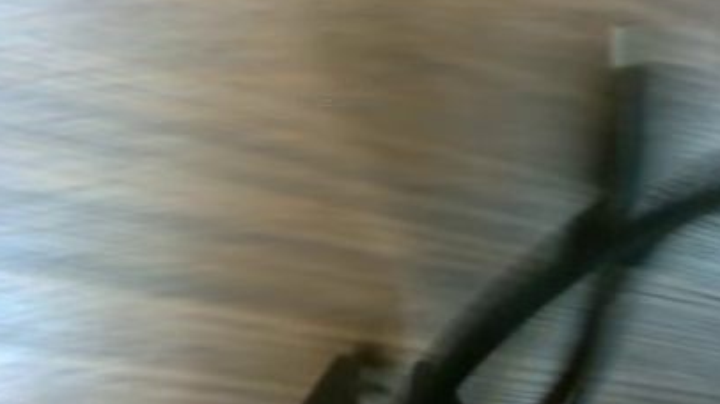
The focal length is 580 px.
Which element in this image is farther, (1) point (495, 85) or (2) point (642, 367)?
(2) point (642, 367)

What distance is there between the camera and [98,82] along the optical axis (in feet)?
0.28

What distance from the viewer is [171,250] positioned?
9.5cm

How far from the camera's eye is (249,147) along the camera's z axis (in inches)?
3.62

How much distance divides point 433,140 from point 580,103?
2.7 centimetres

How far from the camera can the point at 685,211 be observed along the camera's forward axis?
105 millimetres

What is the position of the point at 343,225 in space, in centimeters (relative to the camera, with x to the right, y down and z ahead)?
(-0.3, 0.4, 9.8)

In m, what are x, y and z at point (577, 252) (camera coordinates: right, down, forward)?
(0.040, 0.009, 0.105)

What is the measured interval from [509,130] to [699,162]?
0.125 ft

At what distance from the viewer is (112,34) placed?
85 millimetres

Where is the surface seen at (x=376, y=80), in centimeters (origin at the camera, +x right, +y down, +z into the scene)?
(0.3, -1.9, 9.1)

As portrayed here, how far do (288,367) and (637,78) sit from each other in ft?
0.26

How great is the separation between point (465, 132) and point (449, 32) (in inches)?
0.65

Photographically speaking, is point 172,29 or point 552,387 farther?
point 552,387

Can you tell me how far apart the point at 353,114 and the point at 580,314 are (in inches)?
2.30

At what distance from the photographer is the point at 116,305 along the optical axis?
0.10 m

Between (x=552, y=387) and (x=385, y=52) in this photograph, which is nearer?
(x=385, y=52)

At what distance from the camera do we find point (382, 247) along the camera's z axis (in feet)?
0.33

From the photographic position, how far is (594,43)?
9.4 cm

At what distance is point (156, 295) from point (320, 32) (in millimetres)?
50

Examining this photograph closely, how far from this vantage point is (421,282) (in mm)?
102
